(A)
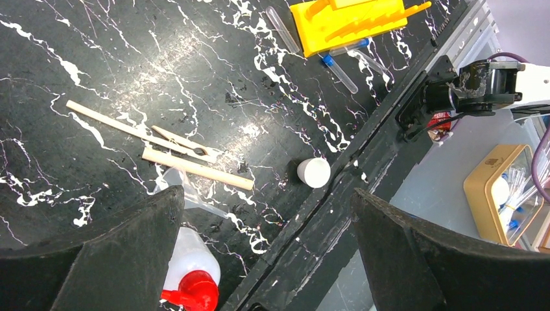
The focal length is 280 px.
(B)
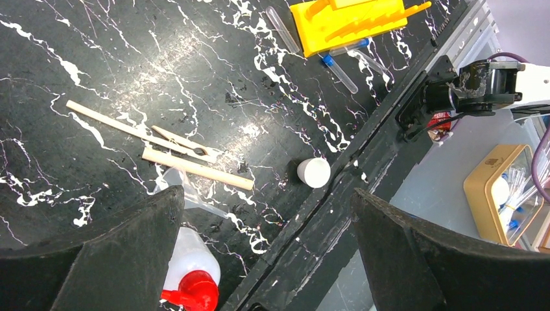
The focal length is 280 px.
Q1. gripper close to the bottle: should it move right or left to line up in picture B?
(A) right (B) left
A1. B

